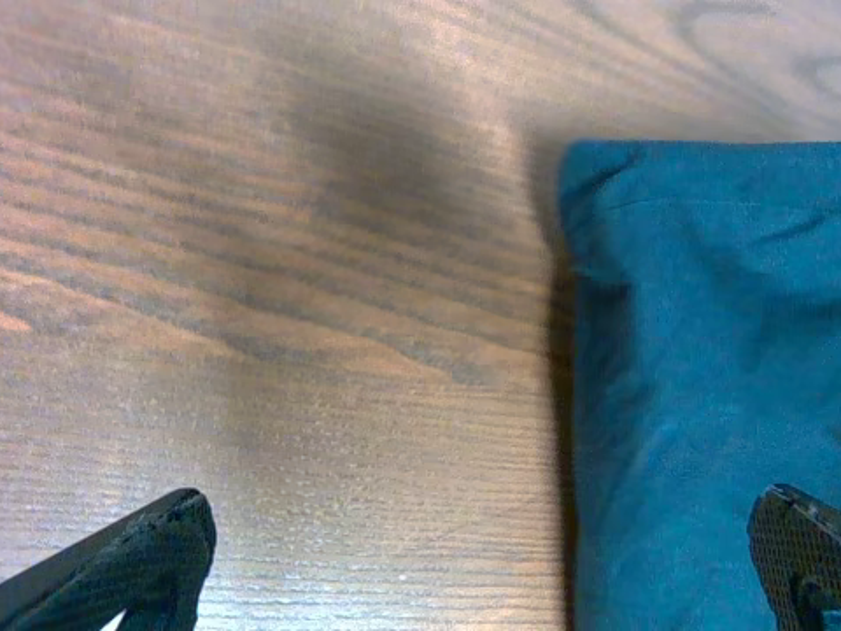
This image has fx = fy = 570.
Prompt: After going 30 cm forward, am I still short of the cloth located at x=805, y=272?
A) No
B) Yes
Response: A

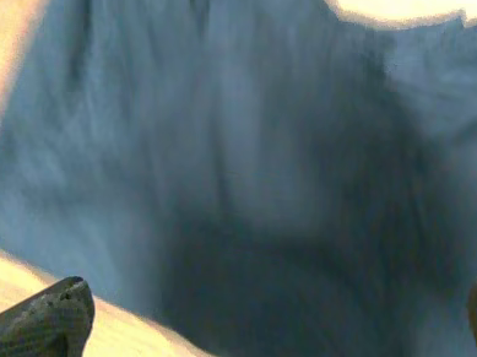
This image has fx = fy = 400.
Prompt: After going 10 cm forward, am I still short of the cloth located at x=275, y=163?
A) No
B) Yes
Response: B

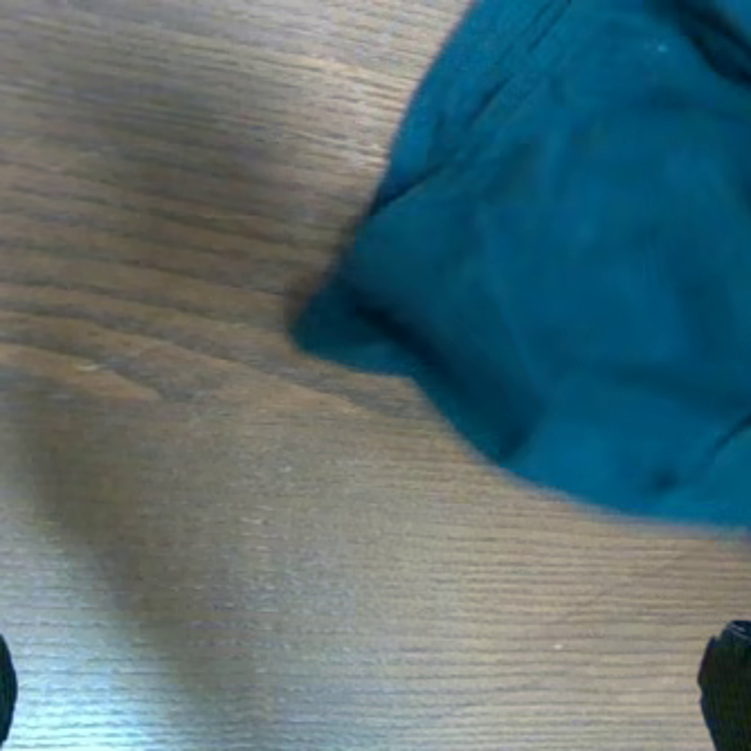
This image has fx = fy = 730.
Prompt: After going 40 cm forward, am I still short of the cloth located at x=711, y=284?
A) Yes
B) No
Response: B

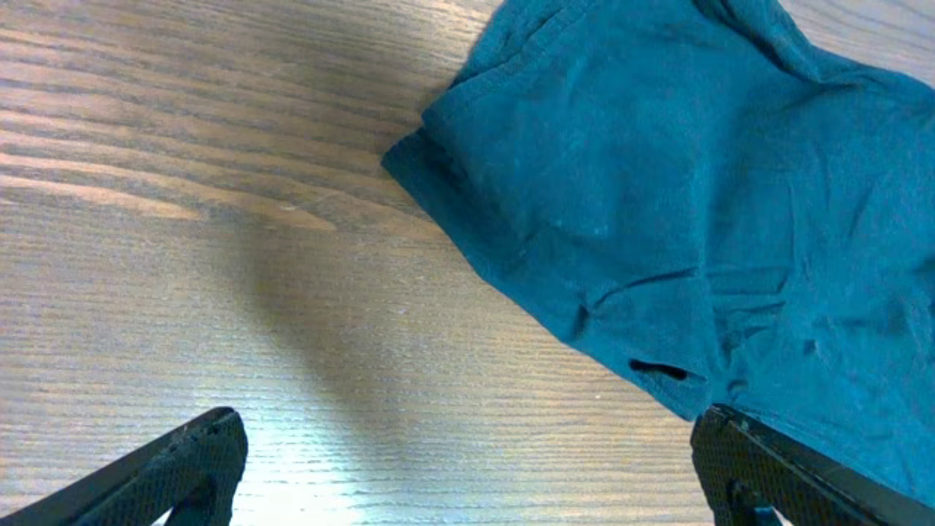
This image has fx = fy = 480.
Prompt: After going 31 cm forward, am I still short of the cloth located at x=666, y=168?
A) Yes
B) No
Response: B

